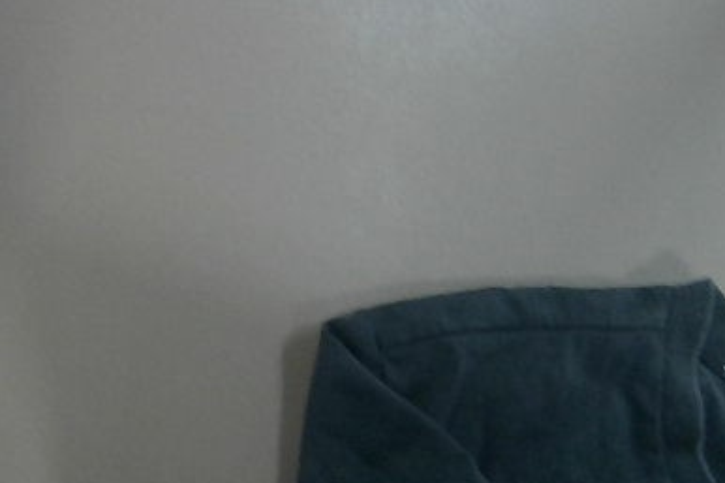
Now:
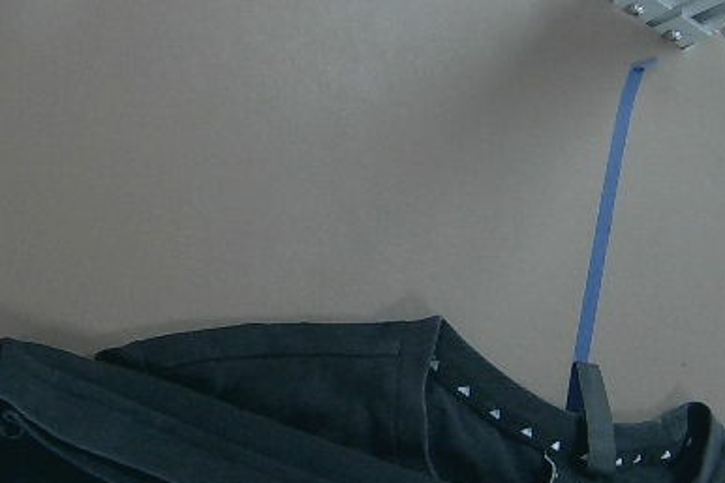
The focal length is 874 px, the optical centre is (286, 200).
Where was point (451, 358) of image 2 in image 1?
[720, 331]
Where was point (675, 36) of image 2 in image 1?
out of view
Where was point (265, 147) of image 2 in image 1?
[498, 66]
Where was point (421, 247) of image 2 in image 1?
[677, 192]
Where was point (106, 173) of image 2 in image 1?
[315, 97]
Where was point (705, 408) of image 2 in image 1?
out of view
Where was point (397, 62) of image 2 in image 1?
out of view
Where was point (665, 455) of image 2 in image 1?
out of view
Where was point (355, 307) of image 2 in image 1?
[606, 267]
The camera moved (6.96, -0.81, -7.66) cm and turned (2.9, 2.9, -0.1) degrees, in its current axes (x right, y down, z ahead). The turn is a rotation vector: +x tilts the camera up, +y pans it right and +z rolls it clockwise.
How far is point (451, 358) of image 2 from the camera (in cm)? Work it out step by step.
Match in image 1: (720, 331)
Lens distortion: small
Corrected for the turn = (720, 331) rotated by (-2.9, -2.9, 0.1) degrees = (669, 374)
Shift in x = 669 - 451 = 218 px
Pixels from centre = 669 - 286 = 383 px
Depth = (focal length * move right - pixels from centre * move ahead) / shift = (874 * 6.96 - 383 * (-7.66)) / 218 = (6083.04 - (-2933.78)) / 218 = 9016.82 / 218 = 41.4 cm
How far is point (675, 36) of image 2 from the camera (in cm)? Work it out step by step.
Match in image 1: out of view, so can't triangulate
Depth by eye ~ 52.0 cm
